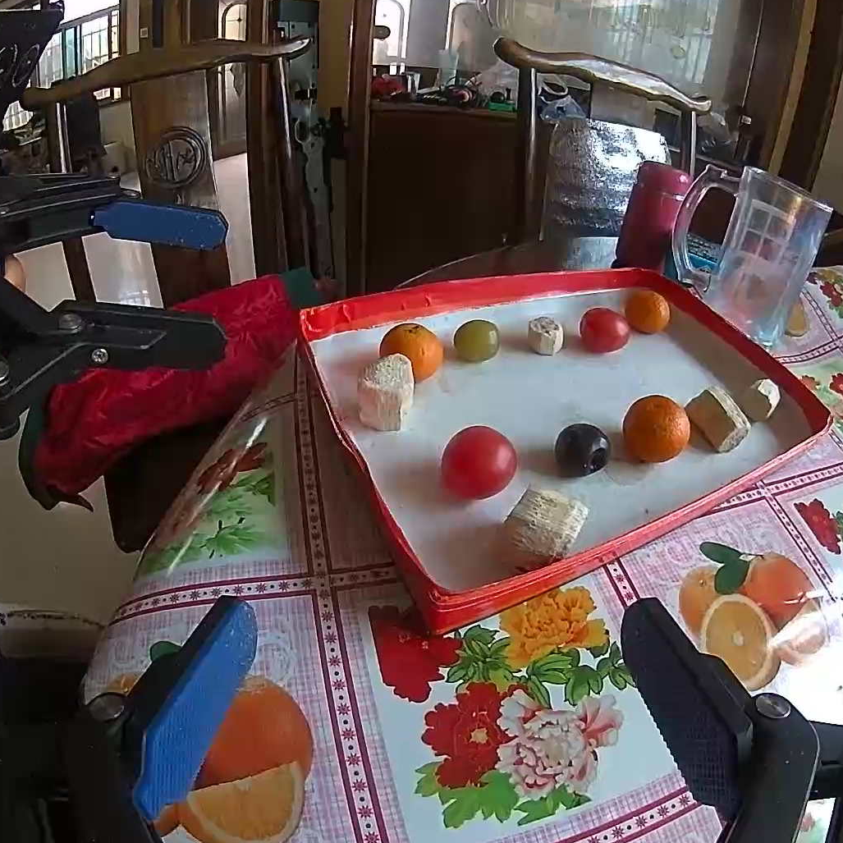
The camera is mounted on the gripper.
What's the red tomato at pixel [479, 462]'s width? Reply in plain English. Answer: It measures about 3.1 cm.
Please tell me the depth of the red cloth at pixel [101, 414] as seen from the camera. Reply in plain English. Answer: The camera is 51.0 cm from the red cloth at pixel [101, 414].
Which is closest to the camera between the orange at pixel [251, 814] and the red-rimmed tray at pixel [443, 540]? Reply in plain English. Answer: The orange sits closer.
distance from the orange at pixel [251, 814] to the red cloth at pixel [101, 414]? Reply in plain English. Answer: Estimated: 54.3 cm.
